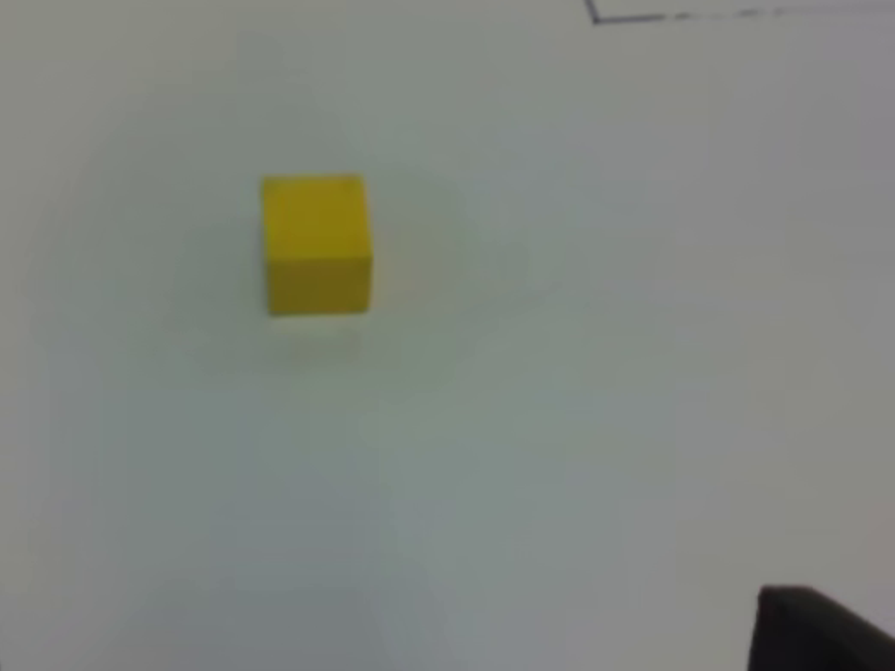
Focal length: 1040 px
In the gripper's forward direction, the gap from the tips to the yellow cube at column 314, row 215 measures 26.5cm.
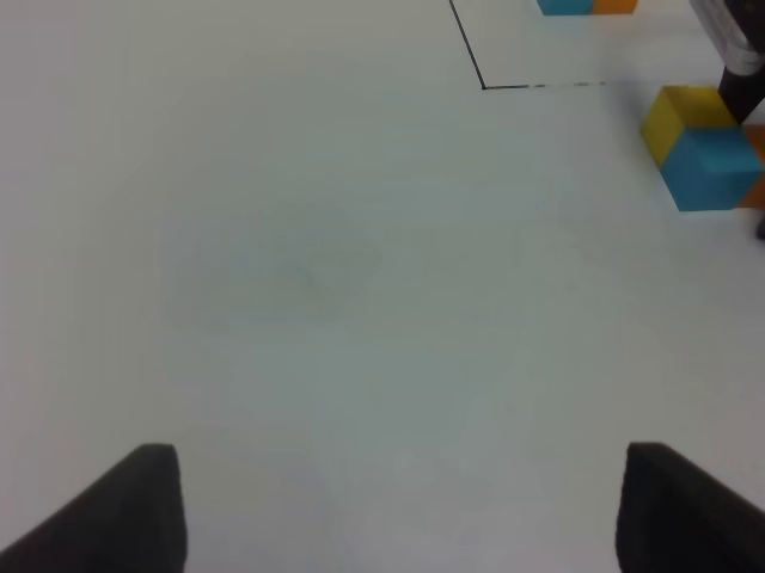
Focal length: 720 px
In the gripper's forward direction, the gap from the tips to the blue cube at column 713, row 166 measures 34.3cm.
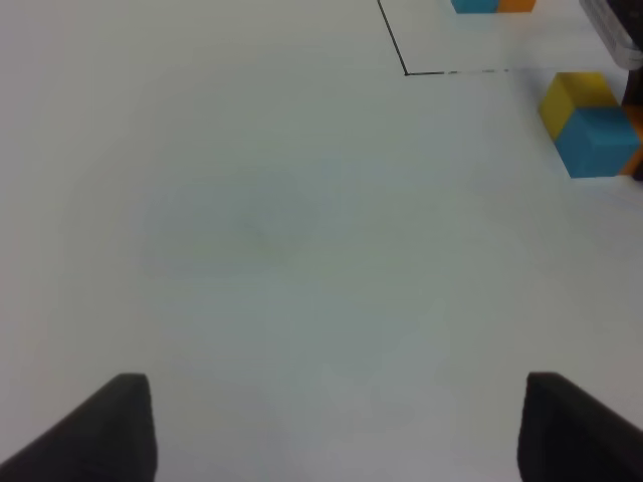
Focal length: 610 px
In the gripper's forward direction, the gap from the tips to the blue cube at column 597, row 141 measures 34.4cm.
